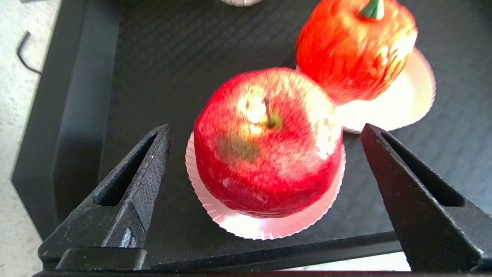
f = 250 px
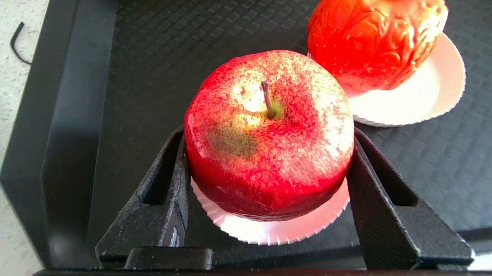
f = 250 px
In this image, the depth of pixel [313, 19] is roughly 152 mm.
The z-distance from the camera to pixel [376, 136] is 156 mm.
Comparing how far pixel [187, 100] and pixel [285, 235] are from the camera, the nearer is pixel [285, 235].
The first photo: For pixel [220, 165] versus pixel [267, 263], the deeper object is pixel [267, 263].
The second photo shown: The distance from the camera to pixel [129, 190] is 162 mm.
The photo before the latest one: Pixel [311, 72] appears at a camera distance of 162 mm.
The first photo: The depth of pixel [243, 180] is 95 mm.
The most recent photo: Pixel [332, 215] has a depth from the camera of 124 mm.
